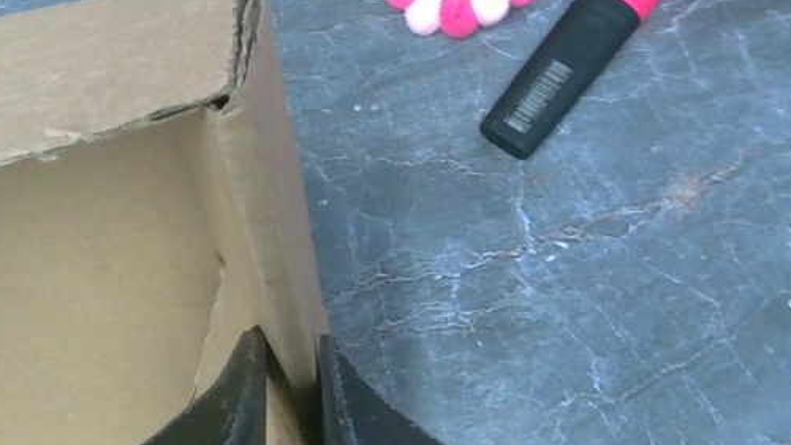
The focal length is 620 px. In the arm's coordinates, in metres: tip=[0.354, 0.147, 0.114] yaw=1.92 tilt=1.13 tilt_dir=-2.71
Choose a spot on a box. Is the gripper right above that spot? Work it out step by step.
Box: at (106, 111)
Going straight down, the gripper lands at: (297, 349)
Offset right in the picture ≈ -0.024 m
Offset up in the picture ≈ 0.034 m
Picture right, in the arm's axes = (cos(yaw), sin(yaw)) = (cos(1.92), sin(1.92)) = (-0.342, 0.940)
Picture up, in the arm's axes = (-sin(yaw), cos(yaw)) = (-0.940, -0.342)
Move = offset right × picture right + offset up × picture up = -0.024 × (-0.342, 0.940) + 0.034 × (-0.940, -0.342) = (-0.024, -0.034) m
Goal = tip + move = (0.354, 0.147) + (-0.024, -0.034) = (0.330, 0.113) m
Distance to move = √((-0.024)² + (-0.034)²) = 0.042 m
Lined up (within 0.02 m)? 0.042 ≥ 0.02, so no
